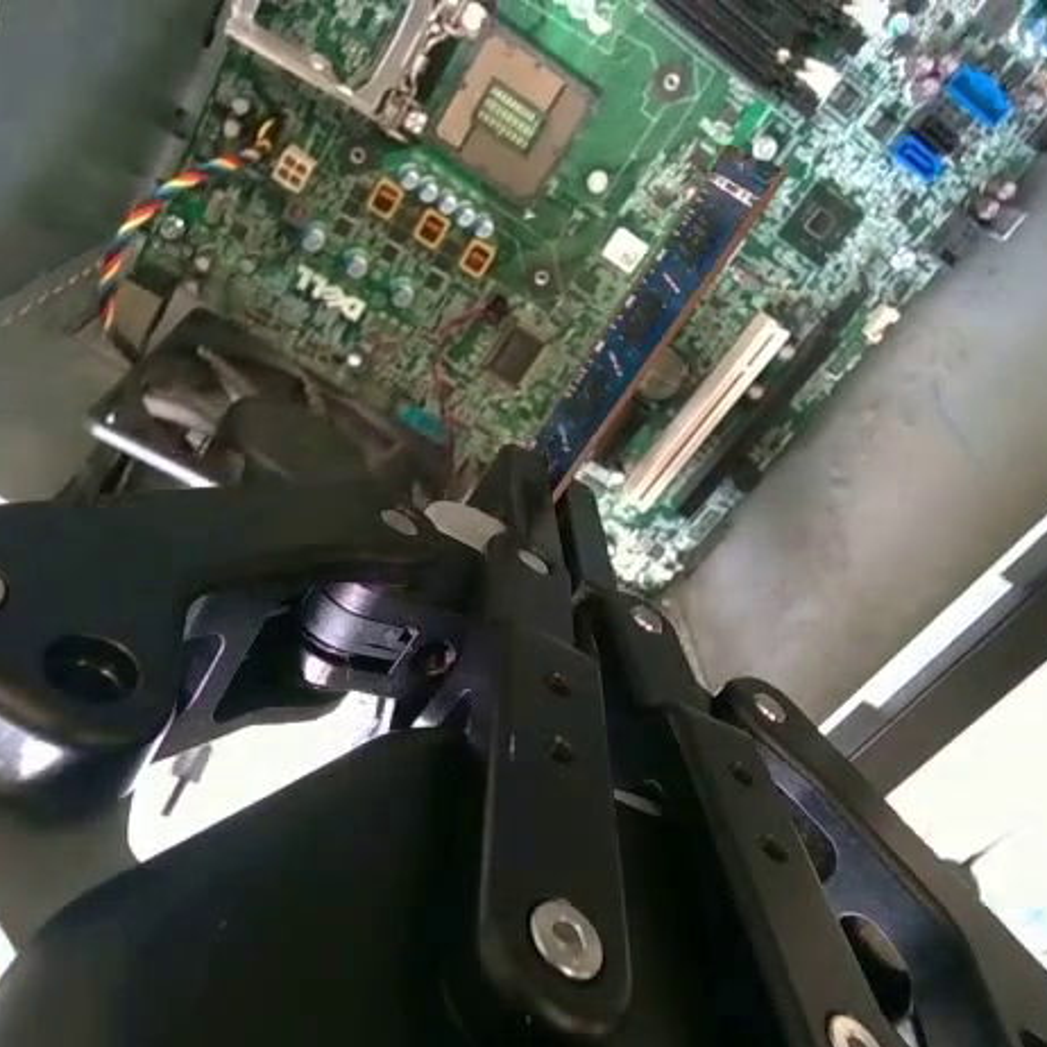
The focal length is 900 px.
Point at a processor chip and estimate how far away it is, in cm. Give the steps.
Pixel: (515, 112)
Edges: (478, 172), (546, 60)
Size in the image = sqrt((546 - 478)^2 + (172 - 60)^2) = 131 px
True size ≈ 4.0 cm
Distance from the camera = focal length * true size / size in the image = 900 * 4.0 / 131 = 27.5 cm
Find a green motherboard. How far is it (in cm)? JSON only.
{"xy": [560, 141], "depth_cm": 29.9}
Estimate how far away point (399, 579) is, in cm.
10.7
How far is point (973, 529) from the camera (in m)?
0.26
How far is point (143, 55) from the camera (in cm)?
24.1
